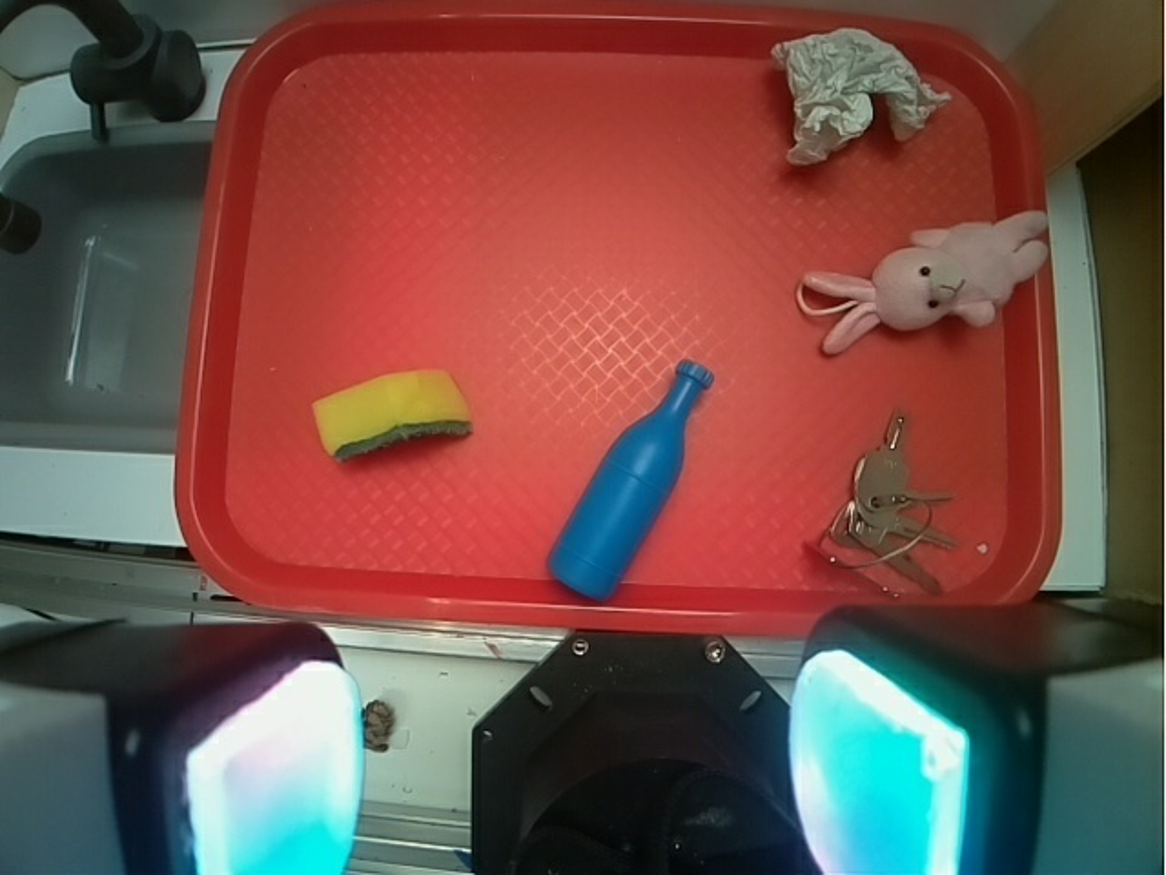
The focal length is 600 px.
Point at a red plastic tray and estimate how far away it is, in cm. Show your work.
Location: (543, 201)
Edge pixels: (196, 301), (1054, 331)
Apparent span = √((1054 - 196)² + (331 - 301)²) = 859 px
True span ≈ 41.1 cm
Depth = focal length · true span / apparent span = 600 · 41.1 / 859 = 28.7 cm
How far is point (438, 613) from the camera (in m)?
0.272
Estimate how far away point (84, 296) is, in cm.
31.8
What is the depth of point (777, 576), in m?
0.276
